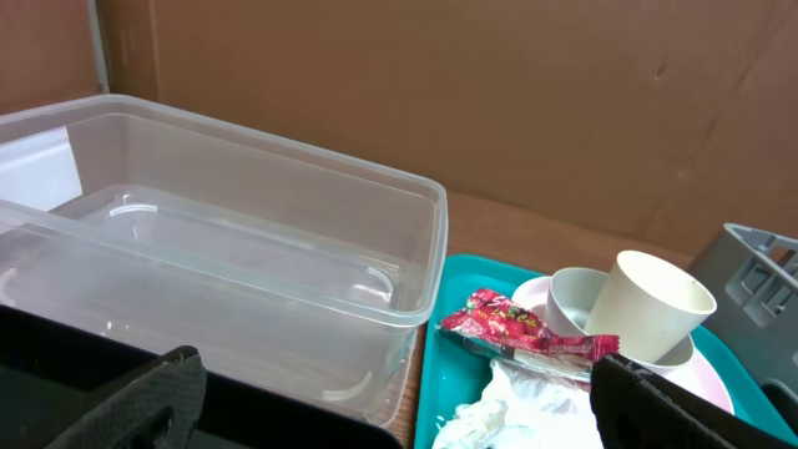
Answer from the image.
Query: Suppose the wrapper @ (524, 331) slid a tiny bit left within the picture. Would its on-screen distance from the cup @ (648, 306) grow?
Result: Yes
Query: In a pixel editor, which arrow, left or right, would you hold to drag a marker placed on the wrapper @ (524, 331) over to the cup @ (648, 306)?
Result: Right
